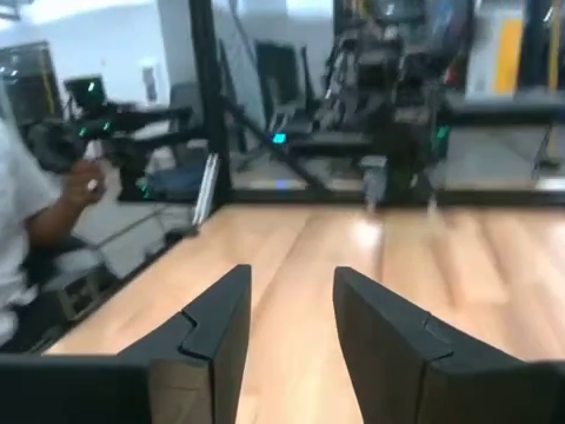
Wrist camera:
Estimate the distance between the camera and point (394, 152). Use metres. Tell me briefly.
0.705 m from the camera.
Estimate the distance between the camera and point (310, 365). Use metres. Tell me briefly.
0.345 m from the camera.
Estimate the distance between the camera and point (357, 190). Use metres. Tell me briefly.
0.770 m from the camera.
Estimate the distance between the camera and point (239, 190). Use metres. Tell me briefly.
0.841 m from the camera.
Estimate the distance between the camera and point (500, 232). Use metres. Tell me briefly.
0.584 m from the camera.
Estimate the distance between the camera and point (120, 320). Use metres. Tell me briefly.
0.429 m from the camera.
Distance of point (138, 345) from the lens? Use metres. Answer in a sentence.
That's 0.060 m.
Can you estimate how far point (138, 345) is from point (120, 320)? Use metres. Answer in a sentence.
It comes to 0.417 m.
